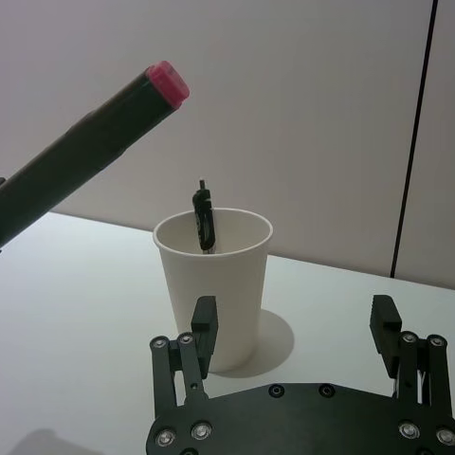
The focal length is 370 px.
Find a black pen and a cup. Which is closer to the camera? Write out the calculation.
Black pen: at (203, 206), depth ≈ 30.5 cm
Cup: at (229, 274), depth ≈ 25.1 cm
Depths: 25.1 < 30.5
Closer: cup
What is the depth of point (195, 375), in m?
0.14
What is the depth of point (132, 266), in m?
0.45
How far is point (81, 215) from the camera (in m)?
0.59
